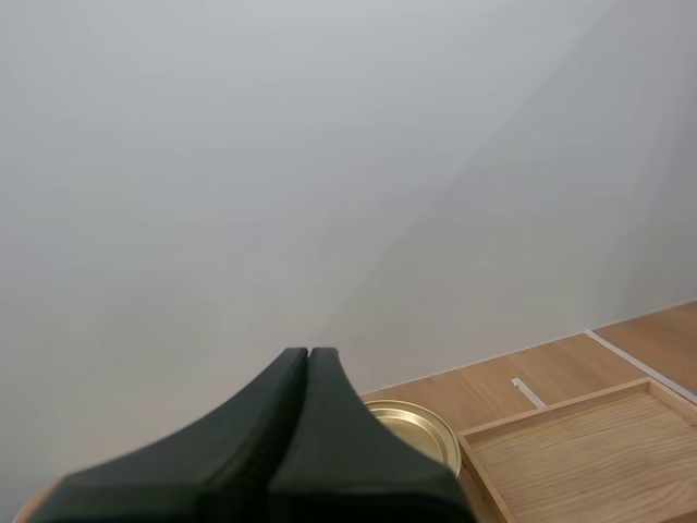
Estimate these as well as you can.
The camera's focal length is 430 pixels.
The tray at (589, 451): more than 20 cm from the lens or not? Answer yes or no.

yes

Guess how far the point at (325, 117) is from the lens.

about 51 cm

The point at (63, 259) and the point at (600, 167): which of them is farther from the lens?

the point at (600, 167)

distance the tray at (589, 451) and the point at (37, 413)

about 67 cm

Depth reading at the point at (212, 192)?

about 50 cm

What's the as-the-crow-flies distance from the point at (588, 311) to the point at (325, 117)?

about 51 cm

